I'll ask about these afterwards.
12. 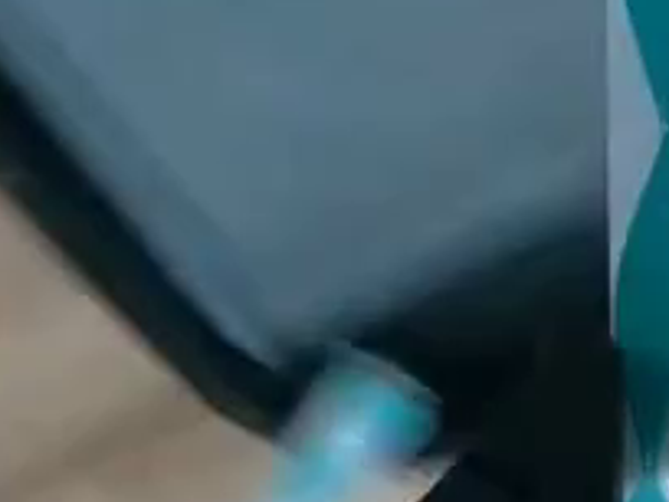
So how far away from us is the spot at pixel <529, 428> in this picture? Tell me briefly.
The spot at pixel <529, 428> is at a depth of 0.080m.
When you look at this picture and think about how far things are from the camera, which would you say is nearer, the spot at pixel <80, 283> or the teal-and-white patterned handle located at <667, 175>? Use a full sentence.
Of the spot at pixel <80, 283> and the teal-and-white patterned handle located at <667, 175>, the lower depth value goes to the teal-and-white patterned handle located at <667, 175>.
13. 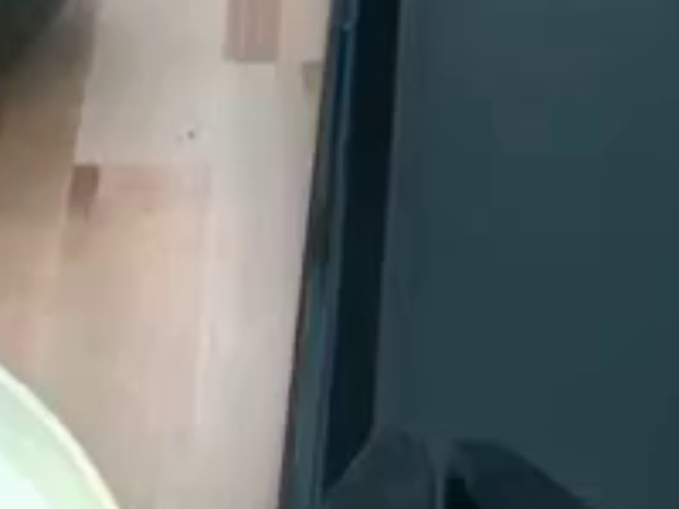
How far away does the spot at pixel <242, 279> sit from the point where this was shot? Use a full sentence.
Judging by eye, the spot at pixel <242, 279> is 0.336m from the camera.
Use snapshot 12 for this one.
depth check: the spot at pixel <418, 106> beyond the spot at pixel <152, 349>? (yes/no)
No.
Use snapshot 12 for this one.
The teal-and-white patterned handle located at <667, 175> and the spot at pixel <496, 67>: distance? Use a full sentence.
In the real scene, the teal-and-white patterned handle located at <667, 175> and the spot at pixel <496, 67> are separated by 0.151m, point to point.
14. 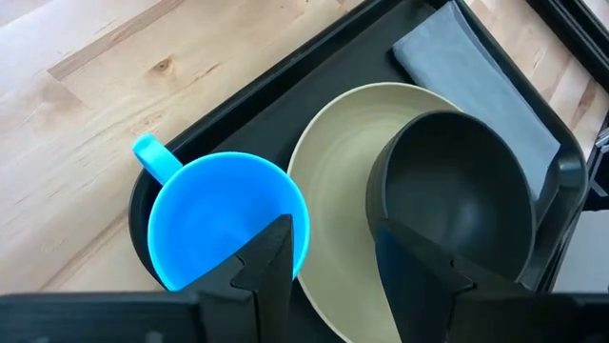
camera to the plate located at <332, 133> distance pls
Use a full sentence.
Judging by eye, the plate located at <332, 133> is 0.292m from the camera.
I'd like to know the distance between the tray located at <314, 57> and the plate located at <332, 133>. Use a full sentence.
A string stretched from the tray located at <314, 57> to the plate located at <332, 133> would measure 0.088m.
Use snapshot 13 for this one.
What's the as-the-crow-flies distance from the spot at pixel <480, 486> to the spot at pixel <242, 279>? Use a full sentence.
The spot at pixel <242, 279> lies at a distance from the spot at pixel <480, 486> of about 0.249m.
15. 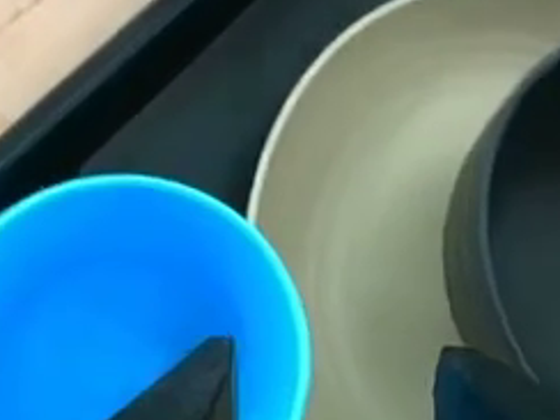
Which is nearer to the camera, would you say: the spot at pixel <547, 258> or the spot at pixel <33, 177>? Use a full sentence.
In the depth comparison of the spot at pixel <547, 258> and the spot at pixel <33, 177>, the closer one is the spot at pixel <33, 177>.
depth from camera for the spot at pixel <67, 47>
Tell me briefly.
The scene depth at the spot at pixel <67, 47> is 0.295m.
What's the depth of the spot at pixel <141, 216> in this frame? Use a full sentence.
Relative to the camera, the spot at pixel <141, 216> sits at a depth of 0.200m.
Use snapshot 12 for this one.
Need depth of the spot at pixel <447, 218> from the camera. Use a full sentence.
The range from the camera to the spot at pixel <447, 218> is 0.258m.
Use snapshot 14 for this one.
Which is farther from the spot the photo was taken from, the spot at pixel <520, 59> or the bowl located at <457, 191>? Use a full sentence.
Of the pair the spot at pixel <520, 59> and the bowl located at <457, 191>, the one farther out is the spot at pixel <520, 59>.
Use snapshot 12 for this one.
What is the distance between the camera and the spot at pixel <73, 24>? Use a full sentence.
The camera is separated from the spot at pixel <73, 24> by 0.235m.
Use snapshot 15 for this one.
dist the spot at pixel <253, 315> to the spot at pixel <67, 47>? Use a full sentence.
The estimated distance from the spot at pixel <67, 47> to the spot at pixel <253, 315> is 0.147m.
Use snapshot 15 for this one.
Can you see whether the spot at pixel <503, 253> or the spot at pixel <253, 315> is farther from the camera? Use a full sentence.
Measured from the camera, the farther of the spot at pixel <503, 253> and the spot at pixel <253, 315> is the spot at pixel <503, 253>.
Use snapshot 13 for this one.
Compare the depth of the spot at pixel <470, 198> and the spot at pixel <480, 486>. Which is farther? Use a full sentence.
Of the spot at pixel <470, 198> and the spot at pixel <480, 486>, the camera is farther from the spot at pixel <470, 198>.
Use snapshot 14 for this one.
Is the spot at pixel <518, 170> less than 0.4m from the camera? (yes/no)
Yes.
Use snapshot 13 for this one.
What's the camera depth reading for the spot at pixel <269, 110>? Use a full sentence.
Looking through the camera, the spot at pixel <269, 110> is about 0.375m away.
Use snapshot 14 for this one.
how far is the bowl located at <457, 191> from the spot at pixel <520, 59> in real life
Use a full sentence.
Between the spot at pixel <520, 59> and the bowl located at <457, 191>, the distance is 0.266m.
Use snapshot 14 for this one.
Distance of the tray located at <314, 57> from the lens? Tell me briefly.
The tray located at <314, 57> is at a depth of 0.318m.
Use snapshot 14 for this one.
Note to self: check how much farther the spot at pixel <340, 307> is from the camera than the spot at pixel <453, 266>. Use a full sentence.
With the spot at pixel <453, 266> set to zero depth, the spot at pixel <340, 307> sits at 0.202m.
